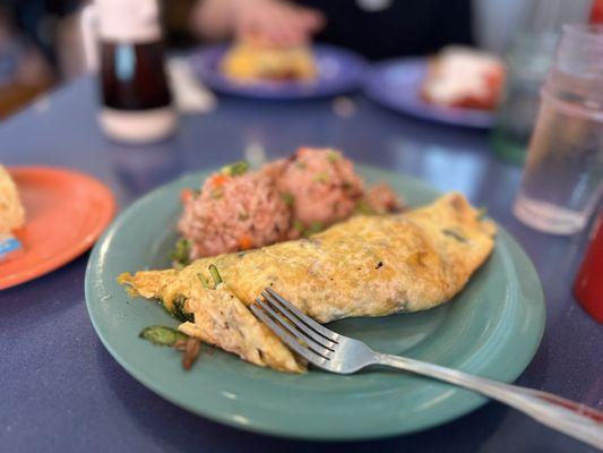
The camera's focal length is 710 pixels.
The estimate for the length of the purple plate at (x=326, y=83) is 22.0 centimeters.
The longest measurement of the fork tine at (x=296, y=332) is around 5.2 centimeters.
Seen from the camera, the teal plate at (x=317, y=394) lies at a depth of 37.4 centimeters.
